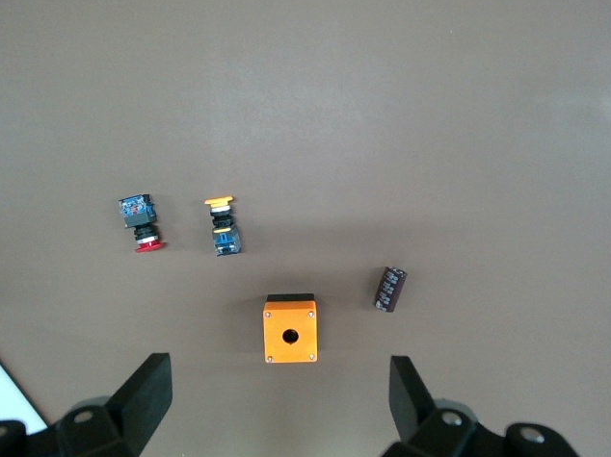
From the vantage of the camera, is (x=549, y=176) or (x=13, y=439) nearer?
(x=13, y=439)

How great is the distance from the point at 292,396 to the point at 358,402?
108mm

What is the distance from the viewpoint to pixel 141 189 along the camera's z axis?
531 mm

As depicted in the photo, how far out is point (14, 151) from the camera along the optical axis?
1.700 ft

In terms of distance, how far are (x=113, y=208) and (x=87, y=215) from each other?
40 mm

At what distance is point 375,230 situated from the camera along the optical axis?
1.795ft

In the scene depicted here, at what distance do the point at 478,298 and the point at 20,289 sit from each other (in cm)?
69.2

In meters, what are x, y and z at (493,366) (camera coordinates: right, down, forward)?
(0.303, 0.222, 0.592)

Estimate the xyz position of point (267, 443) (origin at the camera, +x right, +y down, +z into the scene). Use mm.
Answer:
(-63, 355, 611)

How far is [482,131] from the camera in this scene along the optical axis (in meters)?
0.523

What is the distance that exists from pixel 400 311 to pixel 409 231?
126 millimetres

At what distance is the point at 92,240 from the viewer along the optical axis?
0.543 metres

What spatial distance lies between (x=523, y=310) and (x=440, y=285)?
0.463ft

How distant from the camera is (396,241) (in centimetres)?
55.1

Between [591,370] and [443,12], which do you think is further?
[591,370]

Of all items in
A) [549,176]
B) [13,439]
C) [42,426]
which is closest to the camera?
[13,439]

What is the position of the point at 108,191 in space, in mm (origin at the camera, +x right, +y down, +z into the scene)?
(-281, -52, 531)

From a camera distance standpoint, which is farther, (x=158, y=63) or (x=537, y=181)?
(x=537, y=181)

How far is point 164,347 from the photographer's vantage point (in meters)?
0.577

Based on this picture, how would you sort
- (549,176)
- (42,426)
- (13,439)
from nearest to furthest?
(13,439)
(549,176)
(42,426)

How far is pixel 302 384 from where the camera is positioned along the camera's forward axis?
0.592 metres

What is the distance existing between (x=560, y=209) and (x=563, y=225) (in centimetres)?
2.6

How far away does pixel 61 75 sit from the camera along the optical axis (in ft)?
1.643
